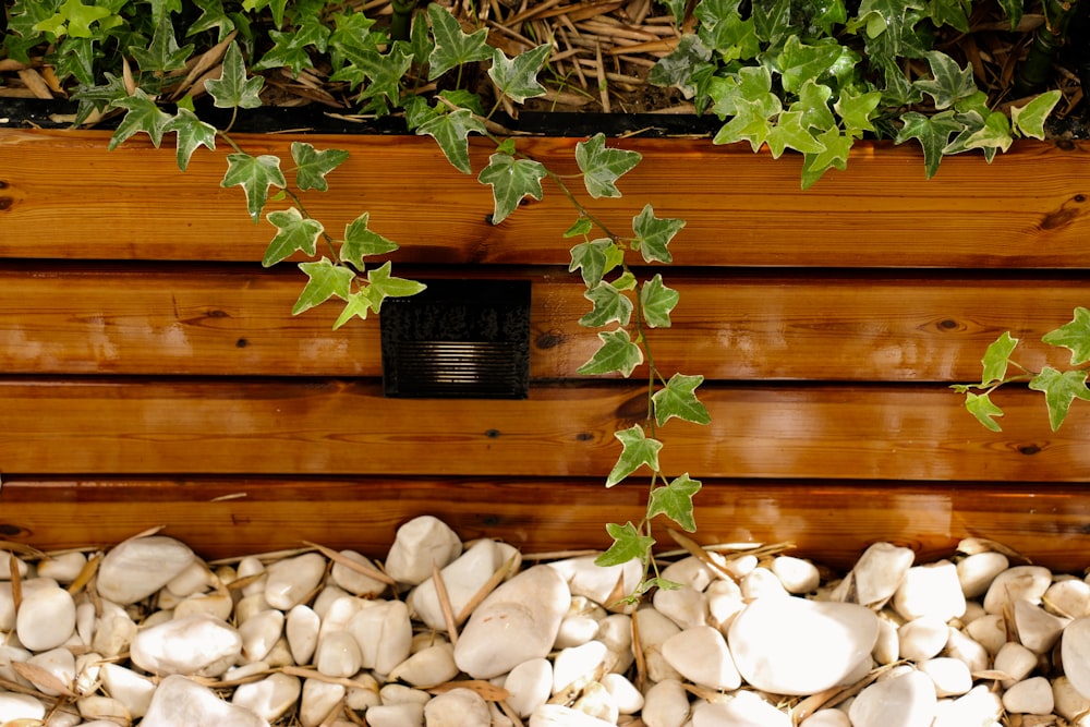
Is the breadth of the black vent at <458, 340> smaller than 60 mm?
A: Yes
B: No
B
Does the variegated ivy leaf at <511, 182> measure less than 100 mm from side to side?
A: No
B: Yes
B
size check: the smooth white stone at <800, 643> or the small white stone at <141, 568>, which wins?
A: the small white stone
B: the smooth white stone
B
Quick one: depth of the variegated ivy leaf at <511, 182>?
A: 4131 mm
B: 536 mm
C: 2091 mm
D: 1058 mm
D
